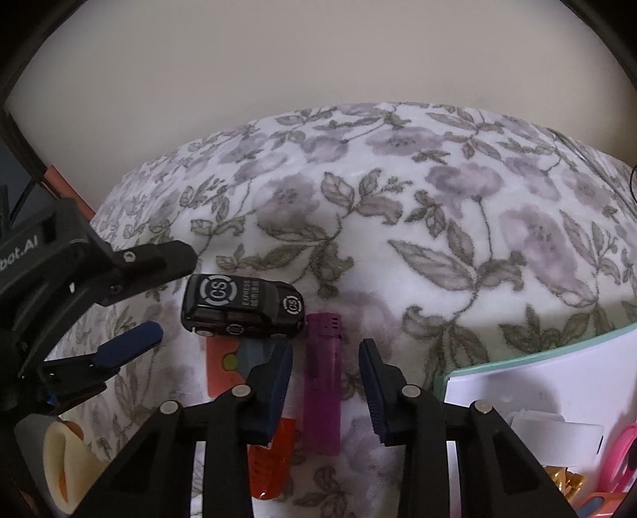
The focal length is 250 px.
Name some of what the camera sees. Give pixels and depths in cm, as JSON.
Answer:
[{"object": "pink card", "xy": [223, 372], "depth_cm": 12.7}, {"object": "purple lighter", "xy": [322, 382], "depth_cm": 12.1}, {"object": "black toy car", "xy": [241, 307], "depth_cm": 11.9}, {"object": "flowery blanket", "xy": [438, 222], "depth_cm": 15.4}]

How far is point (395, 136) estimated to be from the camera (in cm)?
21.2

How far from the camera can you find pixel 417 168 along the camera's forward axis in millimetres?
182

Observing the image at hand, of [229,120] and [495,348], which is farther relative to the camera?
[229,120]

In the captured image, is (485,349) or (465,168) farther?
(465,168)

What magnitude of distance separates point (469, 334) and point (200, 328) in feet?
0.491

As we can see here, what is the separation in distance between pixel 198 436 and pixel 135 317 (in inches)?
8.08

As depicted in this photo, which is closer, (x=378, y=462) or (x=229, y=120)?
(x=378, y=462)

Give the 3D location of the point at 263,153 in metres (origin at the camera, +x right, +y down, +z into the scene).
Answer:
(-0.072, -0.153, 0.261)

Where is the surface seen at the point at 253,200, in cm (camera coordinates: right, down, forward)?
(-6.6, -7.6, 21.8)

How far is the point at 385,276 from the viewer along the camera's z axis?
0.147m

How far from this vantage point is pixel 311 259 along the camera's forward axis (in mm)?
168

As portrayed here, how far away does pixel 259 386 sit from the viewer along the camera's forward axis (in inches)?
3.32

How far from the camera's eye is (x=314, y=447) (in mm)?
107

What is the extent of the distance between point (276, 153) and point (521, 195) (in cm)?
25.5

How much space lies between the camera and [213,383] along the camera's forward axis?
126 mm

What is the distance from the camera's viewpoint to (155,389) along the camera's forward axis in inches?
6.06

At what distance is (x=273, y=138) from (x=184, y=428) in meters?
0.317
